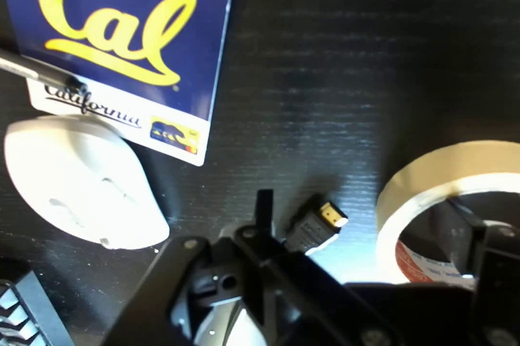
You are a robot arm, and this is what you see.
- width of the white mouse? Tell me briefly.
- I'd estimate 64 mm.
- Between the white mouse and the tape, which is further from where the shot was taken? Tell me briefly.
- The white mouse sits farther back.
